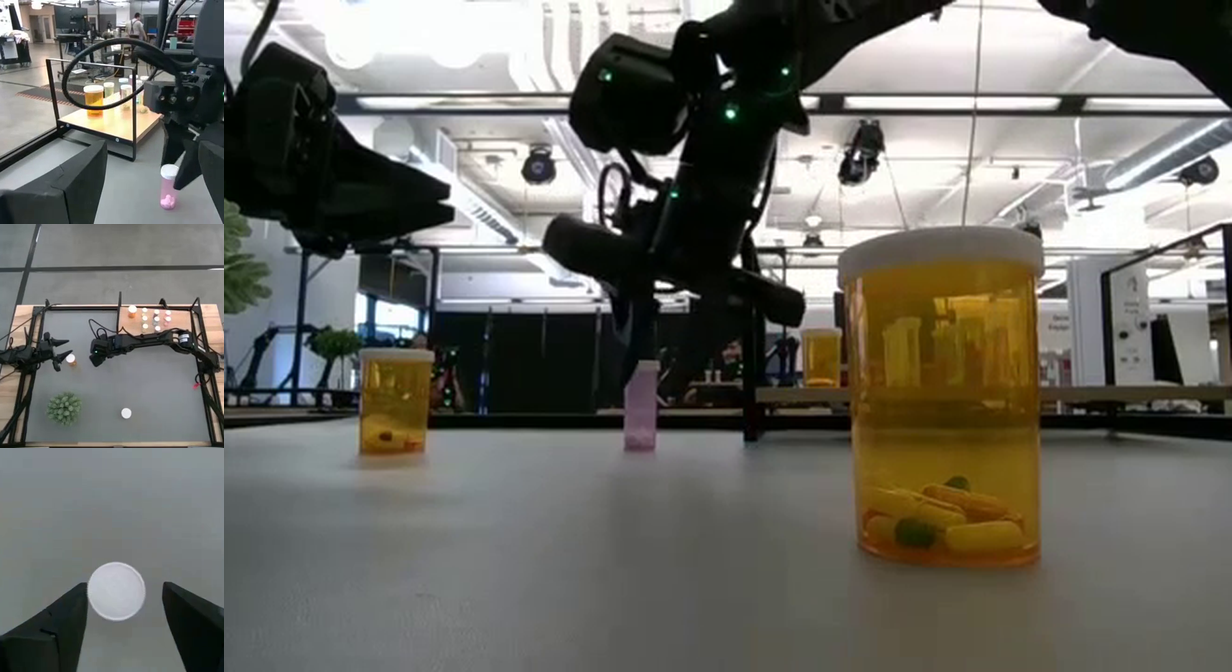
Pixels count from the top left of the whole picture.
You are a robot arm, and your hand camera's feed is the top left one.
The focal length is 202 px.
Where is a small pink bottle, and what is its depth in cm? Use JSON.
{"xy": [168, 186], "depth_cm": 28.2}
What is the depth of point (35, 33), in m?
4.304
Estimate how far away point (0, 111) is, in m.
2.368
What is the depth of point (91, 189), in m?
0.080
